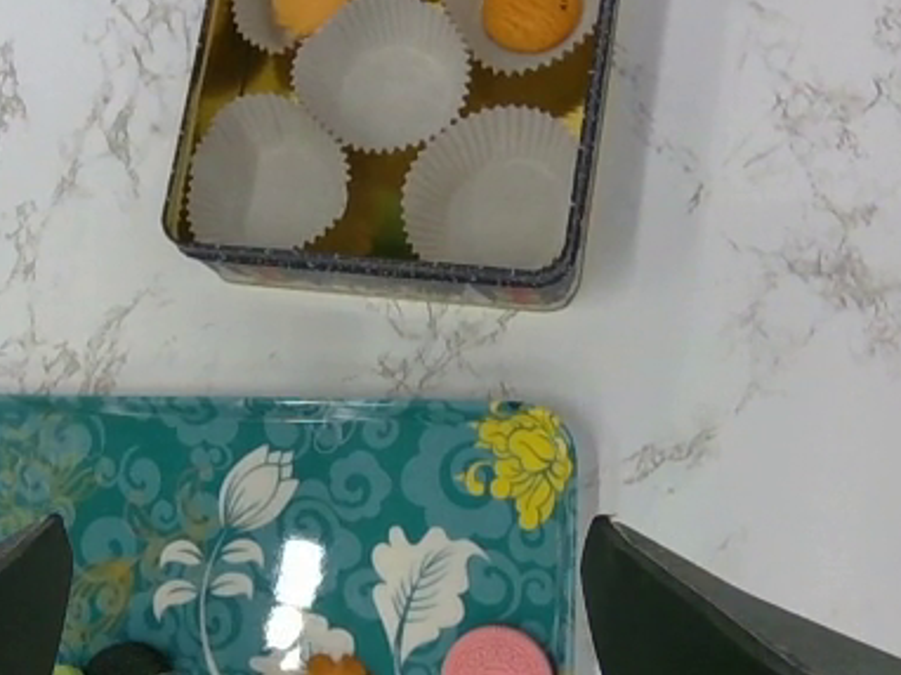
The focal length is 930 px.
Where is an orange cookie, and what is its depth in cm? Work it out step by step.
Pixel: (534, 3)
Edges: (484, 7), (581, 7)
Span in pixels = 581 − 484 = 97 px
Real span ≈ 4.1 cm
Distance from the camera = focal length × real span ÷ span in pixels = 930 × 4.1 ÷ 97 = 39.3 cm
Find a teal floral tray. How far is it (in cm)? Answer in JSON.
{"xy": [251, 534], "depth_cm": 41.1}
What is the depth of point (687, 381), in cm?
36.9
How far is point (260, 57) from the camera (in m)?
0.419
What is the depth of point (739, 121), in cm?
37.6
